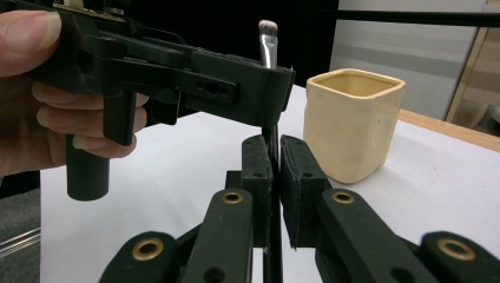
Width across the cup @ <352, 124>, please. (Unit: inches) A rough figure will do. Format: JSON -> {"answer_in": 4}
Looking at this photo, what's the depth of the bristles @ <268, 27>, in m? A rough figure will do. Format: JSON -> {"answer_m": 0.12}
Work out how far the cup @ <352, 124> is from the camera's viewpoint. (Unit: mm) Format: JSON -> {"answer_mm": 251}
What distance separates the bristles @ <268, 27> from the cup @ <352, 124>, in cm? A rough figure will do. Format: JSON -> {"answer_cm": 16}
